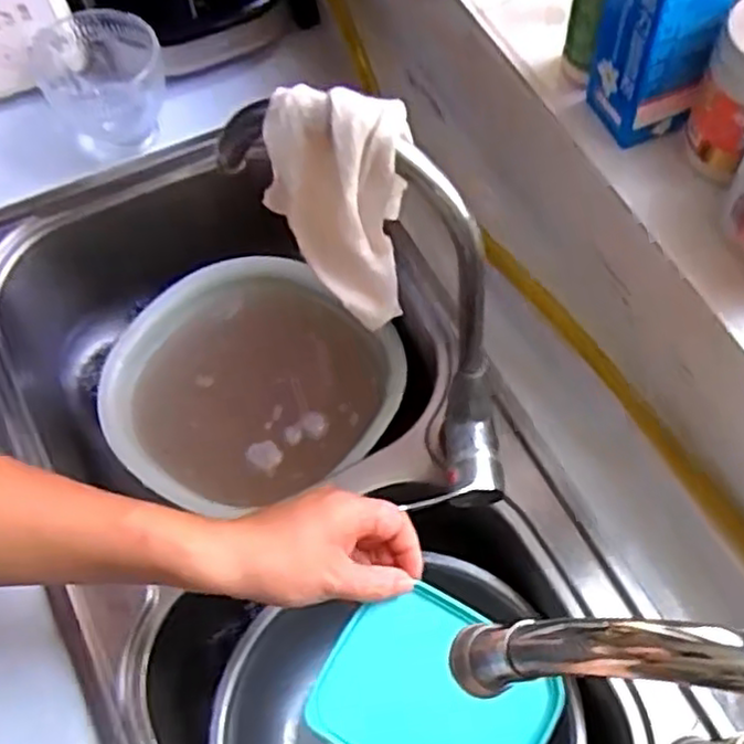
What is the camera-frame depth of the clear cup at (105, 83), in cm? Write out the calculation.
Opposite edges: (98, 8), (98, 158)
Real size across the view ~ 13.9 cm
Apparent size = 158 - 8 = 150 px
Focal length ~ 770 px
Distance from the camera = focal length * real size / apparent size = 770 * 13.9 / 150 = 71.4 cm
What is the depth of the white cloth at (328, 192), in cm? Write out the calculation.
Opposite edges: (387, 98), (369, 329)
Real size across the view ~ 12.2 cm
Apparent size = sqrt((387 - 369)**2 + (329 - 98)**2) = 232 px
Distance from the camera = focal length * real size / apparent size = 770 * 12.2 / 232 = 40.5 cm
